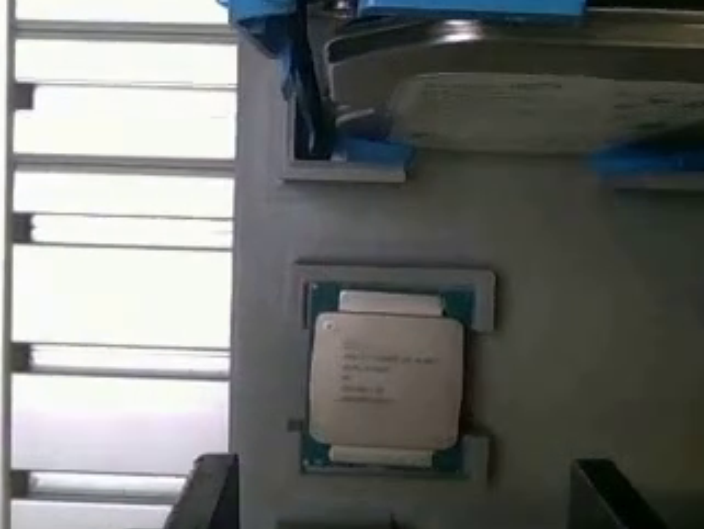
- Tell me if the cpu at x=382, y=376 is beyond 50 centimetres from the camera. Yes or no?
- No.
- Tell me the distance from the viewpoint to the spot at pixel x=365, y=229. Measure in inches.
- Close to 10.0 inches.
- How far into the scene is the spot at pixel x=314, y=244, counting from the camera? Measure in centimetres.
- The depth is 25.5 centimetres.
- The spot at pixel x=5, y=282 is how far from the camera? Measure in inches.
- 10.3 inches.
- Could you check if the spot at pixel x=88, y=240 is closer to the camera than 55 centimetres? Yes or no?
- Yes.
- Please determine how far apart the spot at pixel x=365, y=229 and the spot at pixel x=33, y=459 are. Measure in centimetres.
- Somewhere around 12.5 centimetres.
